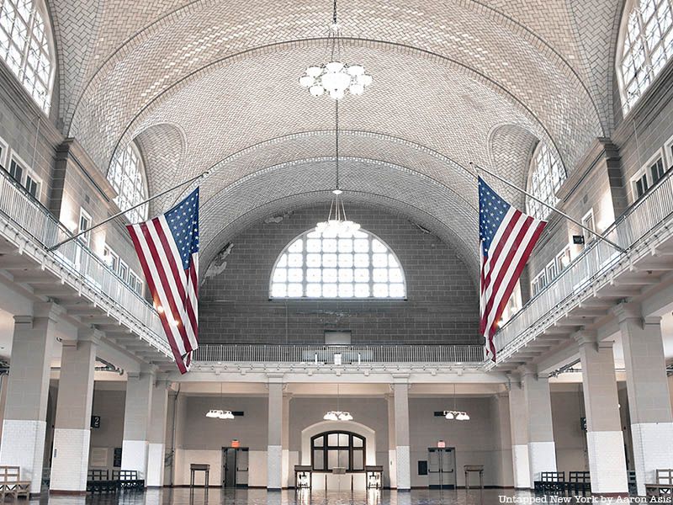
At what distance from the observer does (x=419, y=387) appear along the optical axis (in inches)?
1307

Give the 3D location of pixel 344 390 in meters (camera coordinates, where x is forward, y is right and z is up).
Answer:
(33.59, 0.37, -6.32)

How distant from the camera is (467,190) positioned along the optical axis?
1202 inches

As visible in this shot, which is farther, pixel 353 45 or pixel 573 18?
pixel 353 45

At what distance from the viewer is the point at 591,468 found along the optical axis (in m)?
21.2

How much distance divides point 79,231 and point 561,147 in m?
14.9

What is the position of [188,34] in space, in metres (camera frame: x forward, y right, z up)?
(21.86, -4.42, 6.47)

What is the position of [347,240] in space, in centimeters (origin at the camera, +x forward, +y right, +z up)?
(3866, 55, 64)

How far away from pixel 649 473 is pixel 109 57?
1759 cm

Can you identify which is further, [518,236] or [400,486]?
[400,486]

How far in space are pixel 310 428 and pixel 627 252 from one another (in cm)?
2489

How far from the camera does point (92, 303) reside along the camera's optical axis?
19.1 meters

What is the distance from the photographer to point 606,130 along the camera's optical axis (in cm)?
2033

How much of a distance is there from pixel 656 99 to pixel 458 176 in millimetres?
12905

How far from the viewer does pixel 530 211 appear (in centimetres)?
2848

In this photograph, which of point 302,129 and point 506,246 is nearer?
point 506,246

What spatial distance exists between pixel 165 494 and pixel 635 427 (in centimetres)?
1491

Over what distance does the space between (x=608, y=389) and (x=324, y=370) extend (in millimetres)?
13221

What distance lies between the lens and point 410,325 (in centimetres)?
3728

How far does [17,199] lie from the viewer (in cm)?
1558

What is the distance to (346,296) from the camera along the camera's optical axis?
37.7 meters

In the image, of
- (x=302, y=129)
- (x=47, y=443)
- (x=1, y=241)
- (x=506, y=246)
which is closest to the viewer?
(x=1, y=241)

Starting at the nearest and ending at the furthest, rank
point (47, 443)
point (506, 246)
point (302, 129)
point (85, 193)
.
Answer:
1. point (506, 246)
2. point (85, 193)
3. point (302, 129)
4. point (47, 443)
